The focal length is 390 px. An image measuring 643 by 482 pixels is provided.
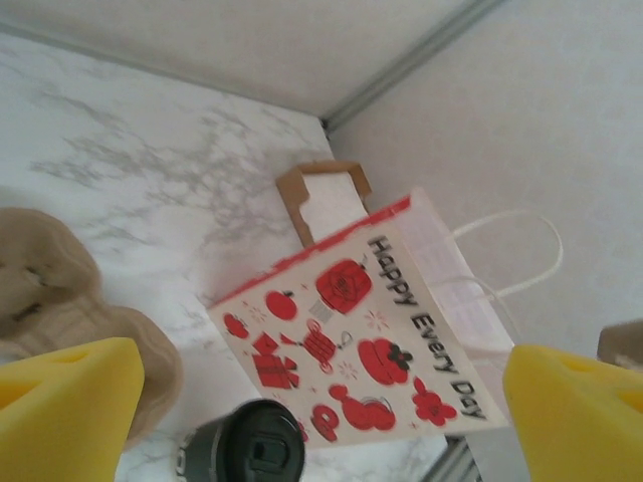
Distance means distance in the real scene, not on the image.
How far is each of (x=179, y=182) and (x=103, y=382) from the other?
47.4 centimetres

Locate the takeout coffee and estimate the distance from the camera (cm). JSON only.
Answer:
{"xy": [252, 455], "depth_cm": 30.7}

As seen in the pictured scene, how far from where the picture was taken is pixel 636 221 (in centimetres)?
58.5

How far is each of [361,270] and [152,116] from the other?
37.9cm

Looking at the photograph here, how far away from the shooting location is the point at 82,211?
0.415m

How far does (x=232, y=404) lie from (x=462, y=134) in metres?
0.610

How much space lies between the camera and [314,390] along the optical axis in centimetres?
42.8

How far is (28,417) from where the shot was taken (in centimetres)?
6.1

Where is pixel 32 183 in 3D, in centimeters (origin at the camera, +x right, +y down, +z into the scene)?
(-28.8, -5.6, 39.0)

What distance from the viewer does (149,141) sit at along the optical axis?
511mm

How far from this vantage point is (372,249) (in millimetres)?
322

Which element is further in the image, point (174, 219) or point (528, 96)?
point (528, 96)

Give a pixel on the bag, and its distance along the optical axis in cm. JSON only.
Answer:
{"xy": [347, 312], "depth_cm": 36.3}

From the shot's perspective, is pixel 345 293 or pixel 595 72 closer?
pixel 345 293

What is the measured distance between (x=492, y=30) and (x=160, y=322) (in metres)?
0.718

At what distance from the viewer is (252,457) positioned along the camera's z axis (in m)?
0.307

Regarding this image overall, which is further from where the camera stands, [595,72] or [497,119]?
[497,119]

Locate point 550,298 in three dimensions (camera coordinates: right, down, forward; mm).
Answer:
(390, 101, 662)

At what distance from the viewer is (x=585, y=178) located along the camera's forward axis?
0.622 meters
